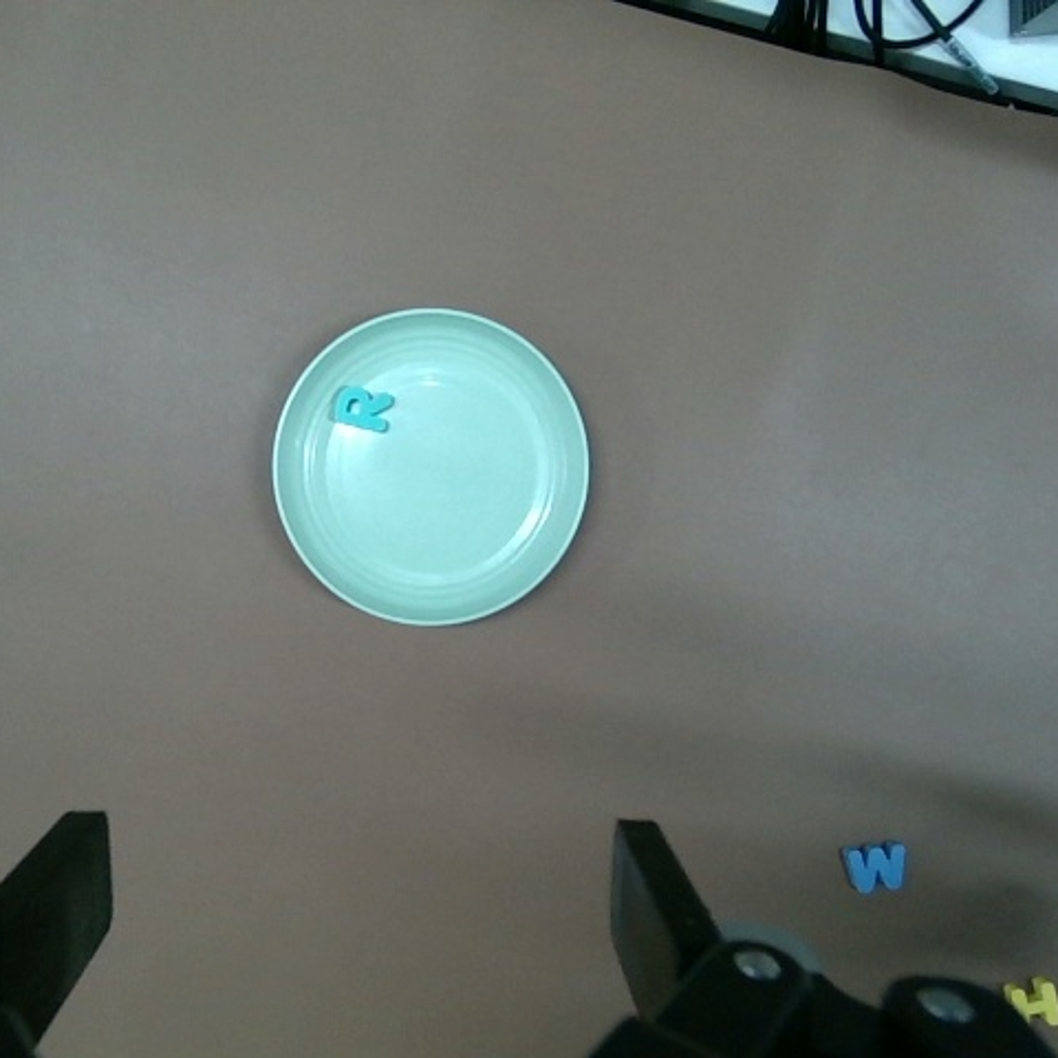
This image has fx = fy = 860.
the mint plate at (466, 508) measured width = 0.201 meters.
